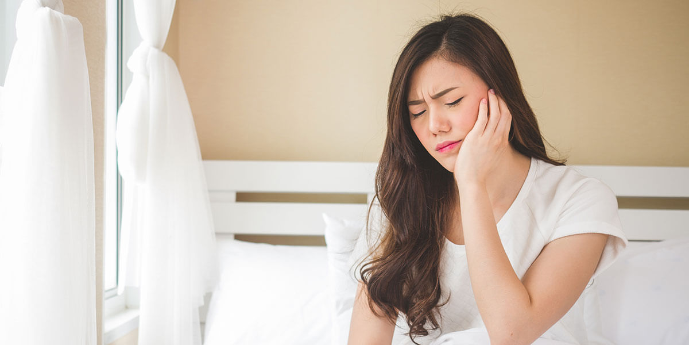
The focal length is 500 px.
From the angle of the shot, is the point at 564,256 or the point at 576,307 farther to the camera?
the point at 576,307

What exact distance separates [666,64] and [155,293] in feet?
7.28

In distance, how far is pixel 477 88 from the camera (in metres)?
1.12

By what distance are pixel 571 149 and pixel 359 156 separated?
925mm

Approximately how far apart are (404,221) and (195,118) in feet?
4.33

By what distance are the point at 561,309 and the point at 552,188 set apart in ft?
1.03

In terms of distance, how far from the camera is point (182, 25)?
2252 millimetres

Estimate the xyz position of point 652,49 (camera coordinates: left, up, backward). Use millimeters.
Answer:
(-1325, 527, -2137)

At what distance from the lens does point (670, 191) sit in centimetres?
206

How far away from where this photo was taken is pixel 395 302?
1.24 metres

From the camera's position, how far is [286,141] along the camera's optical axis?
2246 mm

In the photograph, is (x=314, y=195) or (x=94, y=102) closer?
(x=94, y=102)

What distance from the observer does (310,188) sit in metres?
2.13

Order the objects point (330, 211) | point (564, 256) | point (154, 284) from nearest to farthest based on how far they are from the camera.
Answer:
point (564, 256) < point (154, 284) < point (330, 211)

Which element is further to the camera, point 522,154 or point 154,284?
point 154,284

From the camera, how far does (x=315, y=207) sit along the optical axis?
6.98 feet

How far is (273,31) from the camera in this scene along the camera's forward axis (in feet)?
7.34

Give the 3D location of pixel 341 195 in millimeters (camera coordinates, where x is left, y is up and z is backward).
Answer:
(12, -105, -2246)

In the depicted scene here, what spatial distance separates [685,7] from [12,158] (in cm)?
250

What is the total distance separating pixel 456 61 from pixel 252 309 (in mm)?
1093

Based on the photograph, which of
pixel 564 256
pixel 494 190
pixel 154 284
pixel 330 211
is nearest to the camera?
pixel 564 256

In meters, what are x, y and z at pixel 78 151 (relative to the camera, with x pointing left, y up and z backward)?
(0.57, 0.05, -1.07)

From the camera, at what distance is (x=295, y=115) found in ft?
7.35
